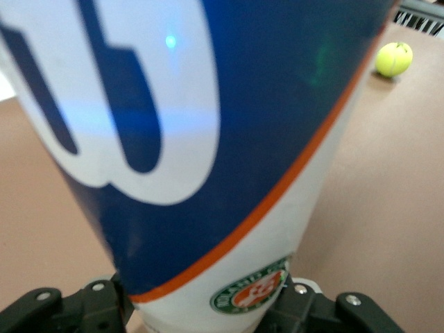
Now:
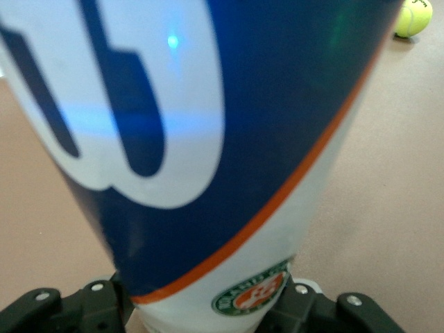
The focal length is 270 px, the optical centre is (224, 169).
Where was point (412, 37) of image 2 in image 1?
[394, 77]
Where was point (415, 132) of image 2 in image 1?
[395, 170]
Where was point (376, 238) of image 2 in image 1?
[357, 273]
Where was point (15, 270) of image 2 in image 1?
hidden
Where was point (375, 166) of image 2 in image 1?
[358, 203]
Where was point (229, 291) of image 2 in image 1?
moved
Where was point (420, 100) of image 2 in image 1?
[400, 139]
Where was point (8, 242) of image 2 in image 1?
[15, 269]
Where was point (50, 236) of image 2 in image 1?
[57, 264]
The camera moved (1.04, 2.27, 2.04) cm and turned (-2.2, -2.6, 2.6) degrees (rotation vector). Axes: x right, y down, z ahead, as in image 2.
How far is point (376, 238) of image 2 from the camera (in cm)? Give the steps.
Match in image 1: (357, 273)
Lens distortion: small
With the camera's turn undone = (357, 273) rotated by (2.2, 2.6, -2.6) degrees = (375, 257)
Disparity in y = 257 - 238 = 19 px
Pixels from centre = 257 - 169 = 88 px
Depth = (focal length · move down - pixels from centre · move ahead) / disparity = (270 · 2.27 - 88 · 2.04) / 19 = (612.9 - 179.52) / 19 = 433.38 / 19 = 22.8 cm
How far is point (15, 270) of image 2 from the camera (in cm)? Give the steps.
Match in image 1: hidden, so can't triangulate
Depth ≈ 18.5 cm
